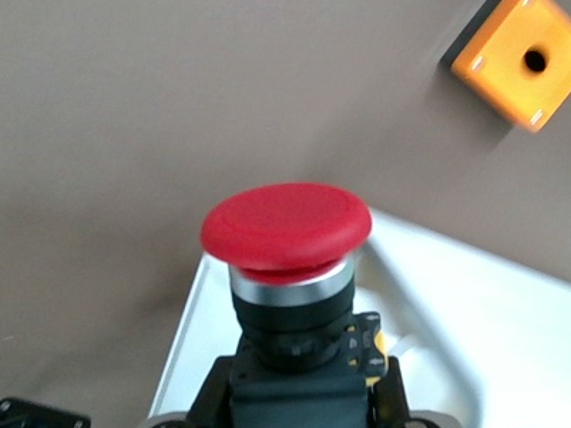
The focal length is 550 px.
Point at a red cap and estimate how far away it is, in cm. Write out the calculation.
Position in the image: (289, 232)
Opposite edges: (201, 233), (368, 233)
Span in the image = 368 - 201 = 167 px
Actual span ≈ 3.8 cm
Depth = focal length × actual span / span in the image = 550 × 3.8 / 167 = 12.5 cm
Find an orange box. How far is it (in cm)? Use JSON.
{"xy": [520, 53], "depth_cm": 39.8}
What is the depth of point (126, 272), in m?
0.453
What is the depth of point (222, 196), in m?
0.451
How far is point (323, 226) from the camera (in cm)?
12.4
